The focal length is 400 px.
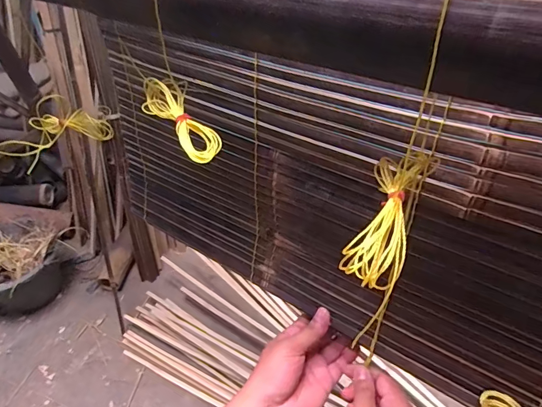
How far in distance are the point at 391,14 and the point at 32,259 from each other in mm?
1077

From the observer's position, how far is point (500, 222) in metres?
0.311

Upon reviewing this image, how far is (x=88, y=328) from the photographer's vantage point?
1027mm

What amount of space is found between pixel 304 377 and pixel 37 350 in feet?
2.736

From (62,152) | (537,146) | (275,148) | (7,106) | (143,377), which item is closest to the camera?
(537,146)

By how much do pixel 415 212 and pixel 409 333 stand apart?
0.155 m

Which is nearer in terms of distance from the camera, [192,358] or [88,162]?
[192,358]

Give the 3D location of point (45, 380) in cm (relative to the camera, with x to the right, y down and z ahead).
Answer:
(-54.3, 42.6, 92.3)

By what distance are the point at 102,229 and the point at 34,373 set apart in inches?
17.39

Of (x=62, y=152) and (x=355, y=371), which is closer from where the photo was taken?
(x=355, y=371)

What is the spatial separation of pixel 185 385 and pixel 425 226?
0.784m

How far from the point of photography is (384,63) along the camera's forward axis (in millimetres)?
199

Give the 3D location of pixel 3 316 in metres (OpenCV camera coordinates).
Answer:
(-0.756, 0.319, 1.076)

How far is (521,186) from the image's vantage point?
0.287m

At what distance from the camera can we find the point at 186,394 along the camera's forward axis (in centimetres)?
91.2

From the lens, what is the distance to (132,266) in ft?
3.878

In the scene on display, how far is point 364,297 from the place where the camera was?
43.4 centimetres

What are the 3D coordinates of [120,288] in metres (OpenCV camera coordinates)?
(-0.432, 0.244, 1.115)

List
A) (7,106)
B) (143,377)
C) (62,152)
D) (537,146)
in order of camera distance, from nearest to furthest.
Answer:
(537,146) → (143,377) → (62,152) → (7,106)

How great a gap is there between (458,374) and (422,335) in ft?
0.156

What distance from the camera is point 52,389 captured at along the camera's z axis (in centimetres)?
91.2

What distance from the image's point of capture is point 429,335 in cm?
42.1

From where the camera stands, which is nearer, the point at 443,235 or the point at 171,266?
the point at 443,235
